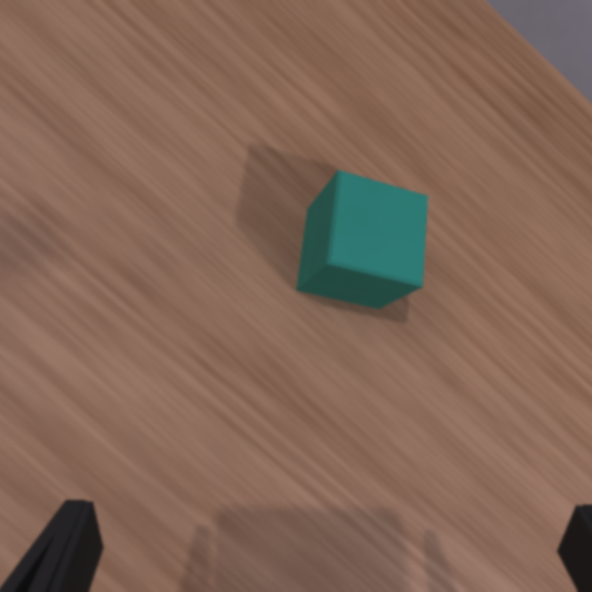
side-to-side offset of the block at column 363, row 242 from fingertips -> right by 0.9 inches
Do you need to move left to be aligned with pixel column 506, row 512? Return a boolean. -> false
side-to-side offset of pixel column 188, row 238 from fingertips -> left by 1.9 inches
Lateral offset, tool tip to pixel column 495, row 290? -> right by 3.9 inches
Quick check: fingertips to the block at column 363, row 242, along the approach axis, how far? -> 5.0 inches
